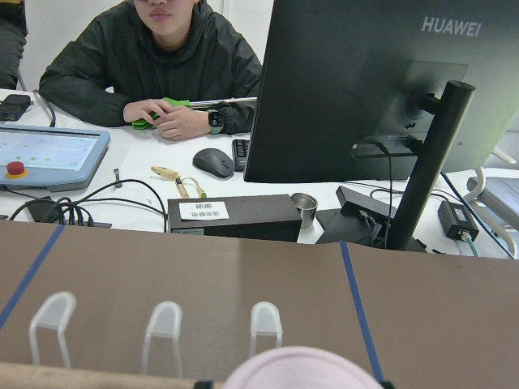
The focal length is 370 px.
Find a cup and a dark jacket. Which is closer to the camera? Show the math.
Cup: at (305, 203), depth ≈ 74.8 cm
Dark jacket: at (116, 53), depth ≈ 102.2 cm
Depths: 74.8 < 102.2
Closer: cup
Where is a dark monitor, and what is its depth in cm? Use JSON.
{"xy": [352, 65], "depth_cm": 52.1}
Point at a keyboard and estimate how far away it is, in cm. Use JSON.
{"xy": [240, 145], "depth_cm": 96.2}
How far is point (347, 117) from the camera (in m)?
0.575
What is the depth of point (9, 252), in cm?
46.4
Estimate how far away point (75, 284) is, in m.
0.438
